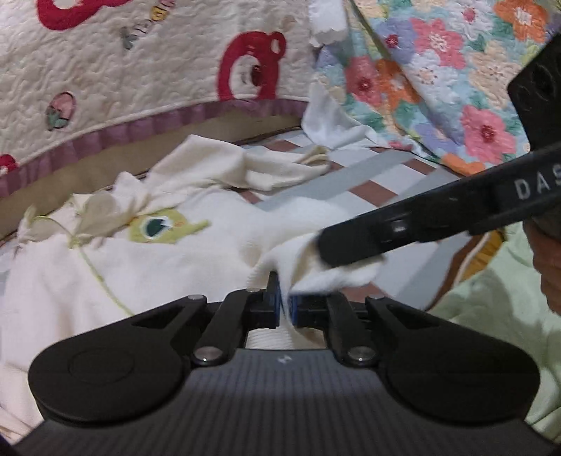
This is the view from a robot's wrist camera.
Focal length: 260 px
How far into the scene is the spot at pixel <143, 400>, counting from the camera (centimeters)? 4.1
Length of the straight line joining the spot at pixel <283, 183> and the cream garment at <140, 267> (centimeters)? 27.6
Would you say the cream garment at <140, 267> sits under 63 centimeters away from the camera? Yes
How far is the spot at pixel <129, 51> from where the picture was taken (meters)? 0.372
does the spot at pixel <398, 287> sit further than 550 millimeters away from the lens No
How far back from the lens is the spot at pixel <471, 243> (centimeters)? 36.0
